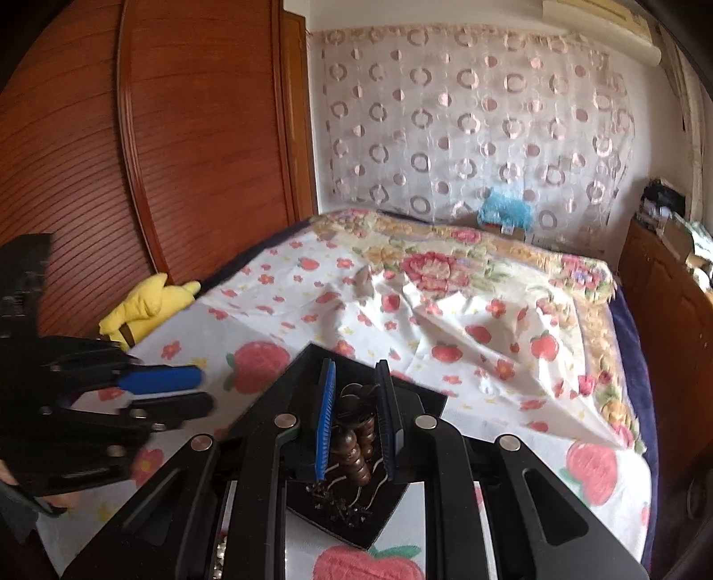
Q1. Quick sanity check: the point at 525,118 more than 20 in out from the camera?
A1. yes

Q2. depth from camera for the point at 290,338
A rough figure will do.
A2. about 0.54 m

